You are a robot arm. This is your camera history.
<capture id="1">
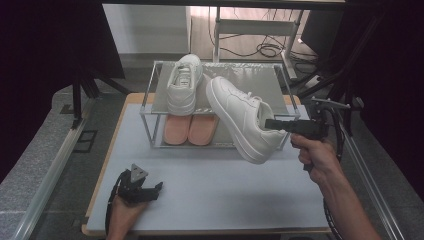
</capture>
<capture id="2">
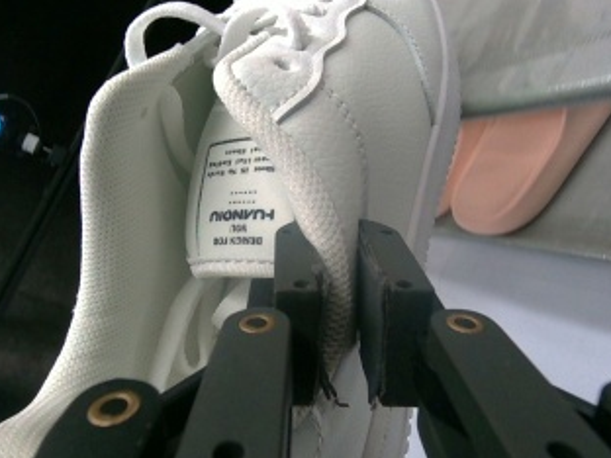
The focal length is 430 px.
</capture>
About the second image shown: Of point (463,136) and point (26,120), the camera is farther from point (26,120).
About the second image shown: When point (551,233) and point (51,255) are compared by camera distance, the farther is point (51,255).
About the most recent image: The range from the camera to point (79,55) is 108.3 cm.
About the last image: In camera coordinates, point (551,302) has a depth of 32.3 cm.
